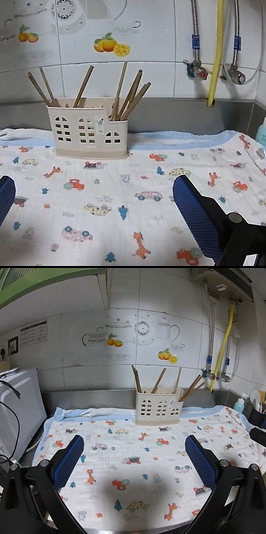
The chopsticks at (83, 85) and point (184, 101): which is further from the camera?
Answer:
point (184, 101)
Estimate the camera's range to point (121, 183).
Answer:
about 427 mm
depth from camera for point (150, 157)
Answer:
about 515 mm
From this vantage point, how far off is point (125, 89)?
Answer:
about 570 mm
